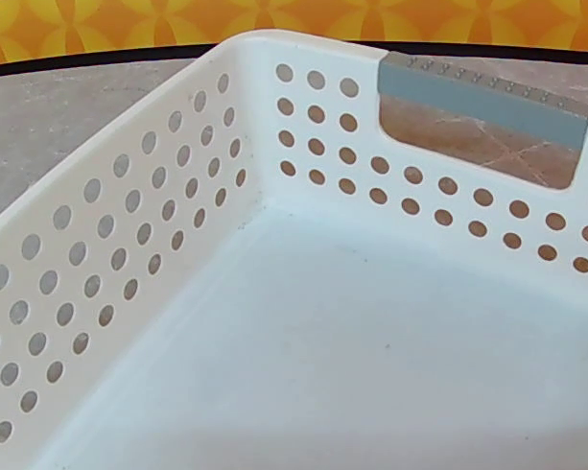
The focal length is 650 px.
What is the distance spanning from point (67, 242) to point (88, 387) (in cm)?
5.9

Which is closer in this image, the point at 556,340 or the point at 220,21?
the point at 556,340

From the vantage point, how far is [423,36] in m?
0.431

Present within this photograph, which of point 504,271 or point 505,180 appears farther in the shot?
point 504,271

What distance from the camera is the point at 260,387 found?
227mm

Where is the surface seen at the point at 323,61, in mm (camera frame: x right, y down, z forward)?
(11, -67, 244)

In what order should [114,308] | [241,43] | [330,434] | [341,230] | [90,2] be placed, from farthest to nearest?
[90,2], [341,230], [241,43], [114,308], [330,434]

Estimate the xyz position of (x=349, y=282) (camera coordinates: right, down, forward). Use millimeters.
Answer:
(23, 19, 260)

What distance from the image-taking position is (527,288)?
0.245 m

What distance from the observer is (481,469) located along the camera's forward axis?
195 mm

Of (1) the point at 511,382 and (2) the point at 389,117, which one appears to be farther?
(2) the point at 389,117

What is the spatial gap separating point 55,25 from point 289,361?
352 millimetres

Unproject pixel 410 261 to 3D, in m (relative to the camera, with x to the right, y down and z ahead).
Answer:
(0.048, 0.011, 0.264)

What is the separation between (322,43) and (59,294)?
135 millimetres

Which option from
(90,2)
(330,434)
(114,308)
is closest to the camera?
(330,434)

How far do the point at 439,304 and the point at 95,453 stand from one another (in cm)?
14.3

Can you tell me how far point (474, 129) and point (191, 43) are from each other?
280 mm

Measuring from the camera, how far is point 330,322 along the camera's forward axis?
0.808ft

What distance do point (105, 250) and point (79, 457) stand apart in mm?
74

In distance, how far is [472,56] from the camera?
16.50 inches

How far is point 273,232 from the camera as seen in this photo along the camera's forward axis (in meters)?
0.285

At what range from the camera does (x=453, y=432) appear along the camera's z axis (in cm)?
20.6

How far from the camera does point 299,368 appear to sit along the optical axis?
0.232 m
